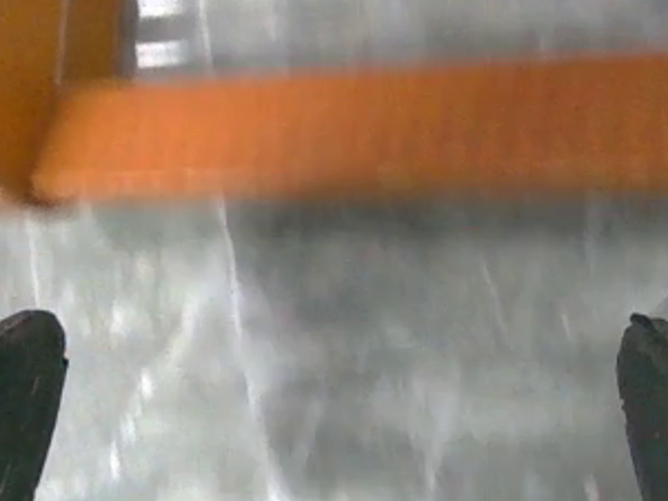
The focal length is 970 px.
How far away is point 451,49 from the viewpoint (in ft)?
0.556

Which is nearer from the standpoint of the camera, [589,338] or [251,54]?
[589,338]

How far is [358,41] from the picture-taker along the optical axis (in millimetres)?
177

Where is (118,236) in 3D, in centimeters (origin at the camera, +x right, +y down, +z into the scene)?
(-4.3, -0.3, 19.5)

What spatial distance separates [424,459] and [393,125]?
5.8cm

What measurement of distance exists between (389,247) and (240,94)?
0.038 m

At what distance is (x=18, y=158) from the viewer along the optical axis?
0.170m

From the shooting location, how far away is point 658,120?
0.132m

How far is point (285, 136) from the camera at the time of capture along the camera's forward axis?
0.508ft

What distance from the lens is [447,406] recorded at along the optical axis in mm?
165

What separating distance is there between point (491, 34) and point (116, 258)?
0.281 feet

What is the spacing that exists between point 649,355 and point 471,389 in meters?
0.039

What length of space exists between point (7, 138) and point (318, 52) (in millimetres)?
57

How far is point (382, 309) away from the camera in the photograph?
171mm

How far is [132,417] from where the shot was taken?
0.621 feet

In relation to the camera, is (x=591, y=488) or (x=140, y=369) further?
(x=140, y=369)

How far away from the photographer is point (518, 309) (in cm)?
16.1

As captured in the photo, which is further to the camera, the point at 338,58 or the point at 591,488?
the point at 338,58

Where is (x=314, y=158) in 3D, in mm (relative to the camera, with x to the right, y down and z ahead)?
(-3, -15, 152)

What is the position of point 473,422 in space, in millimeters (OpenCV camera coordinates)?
(24, 29, 163)

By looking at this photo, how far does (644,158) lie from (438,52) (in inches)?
2.01
